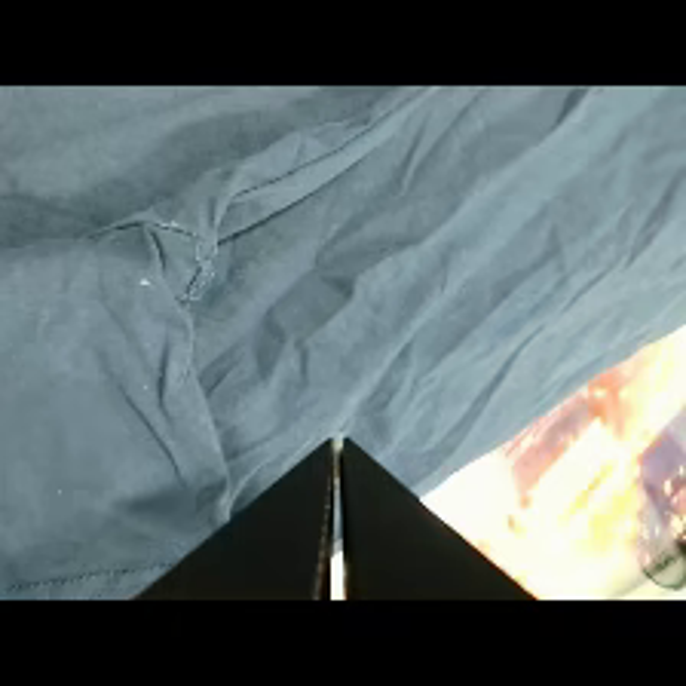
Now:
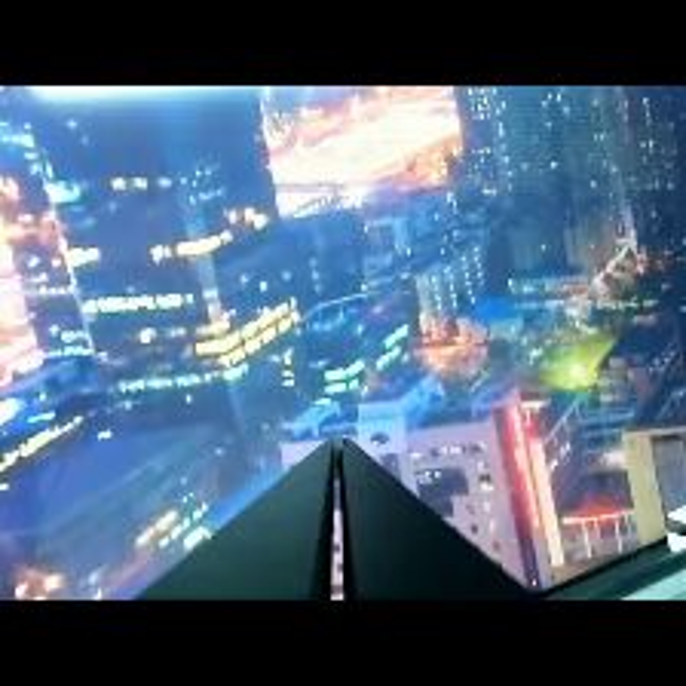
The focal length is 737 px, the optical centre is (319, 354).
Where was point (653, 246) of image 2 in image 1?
out of view
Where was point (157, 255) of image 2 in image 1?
out of view
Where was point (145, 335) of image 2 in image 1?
out of view
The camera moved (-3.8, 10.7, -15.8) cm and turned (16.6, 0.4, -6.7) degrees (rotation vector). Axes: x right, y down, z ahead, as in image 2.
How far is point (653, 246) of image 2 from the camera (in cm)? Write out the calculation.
In image 1: out of view, so can't triangulate
Depth by eye ~ 49.2 cm
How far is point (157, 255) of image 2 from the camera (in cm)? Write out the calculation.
In image 1: out of view, so can't triangulate
Depth by eye ~ 37.5 cm
